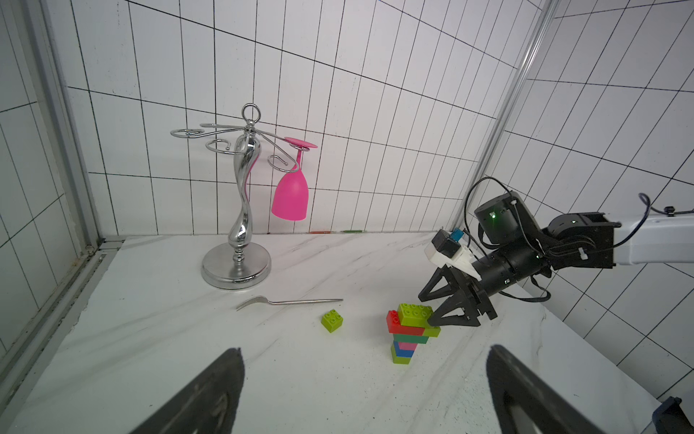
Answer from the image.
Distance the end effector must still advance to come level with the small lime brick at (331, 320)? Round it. Approximately 28 cm.
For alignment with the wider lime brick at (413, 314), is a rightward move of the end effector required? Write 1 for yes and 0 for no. 1
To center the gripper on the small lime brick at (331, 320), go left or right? I'm going with left.
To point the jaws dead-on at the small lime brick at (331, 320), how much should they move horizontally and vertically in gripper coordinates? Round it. Move 6 cm to the left and 30 cm down.
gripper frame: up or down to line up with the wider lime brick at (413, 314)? For pointing at the wider lime brick at (413, 314), the required vertical shift in the gripper's frame is down.
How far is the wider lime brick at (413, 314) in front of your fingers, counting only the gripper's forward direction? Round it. It's 25 cm.
